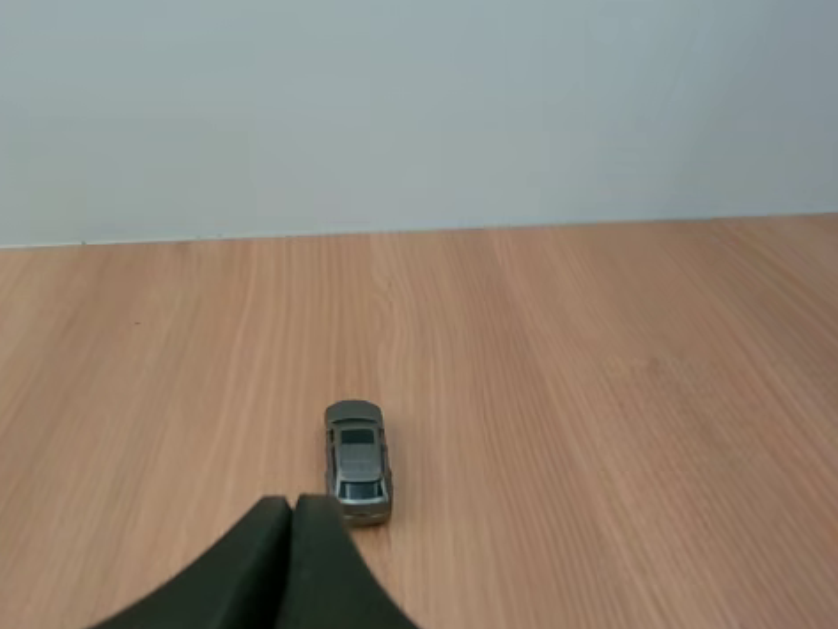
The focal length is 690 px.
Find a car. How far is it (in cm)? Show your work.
Location: (360, 481)
Edges: (326, 464), (388, 462)
Size in pixels = sqrt((388 - 326)^2 + (464 - 462)^2) = 62 px
Physical size ≈ 2.6 cm
Depth = focal length * physical size / size in pixels = 690 * 2.6 / 62 = 28.9 cm
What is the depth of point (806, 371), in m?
0.35
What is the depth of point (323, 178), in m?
0.46
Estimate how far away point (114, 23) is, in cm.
39.8
